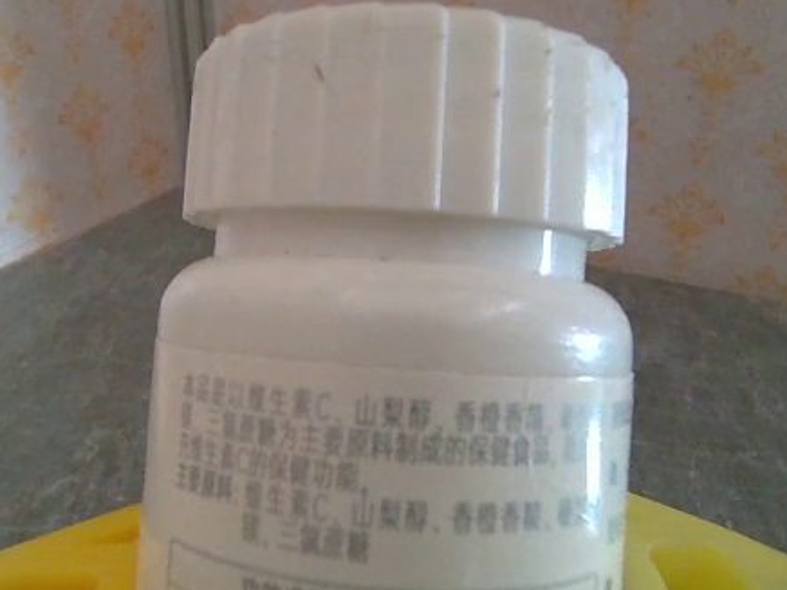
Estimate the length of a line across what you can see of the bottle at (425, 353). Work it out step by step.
True size ≈ 3.8 cm
Edges: (157, 338), (630, 366)
Size in the image = √((630 - 157)² + (366 - 338)²) = 474 px
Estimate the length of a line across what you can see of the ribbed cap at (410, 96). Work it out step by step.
True size ≈ 1.5 cm
Edges: (404, 212), (415, 4)
Size in the image = √((415 - 404)² + (212 - 4)²) = 208 px
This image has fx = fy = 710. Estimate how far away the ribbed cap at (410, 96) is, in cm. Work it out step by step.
Depth = focal length × true size / size in the image = 710 × 1.5 / 208 = 5.1 cm
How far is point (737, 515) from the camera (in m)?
0.338
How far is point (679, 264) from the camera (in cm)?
60.8
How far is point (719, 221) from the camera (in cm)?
58.3
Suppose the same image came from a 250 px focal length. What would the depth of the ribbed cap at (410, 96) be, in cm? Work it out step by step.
Depth = focal length × true size / size in the image = 250 × 1.5 / 208 = 1.8 cm
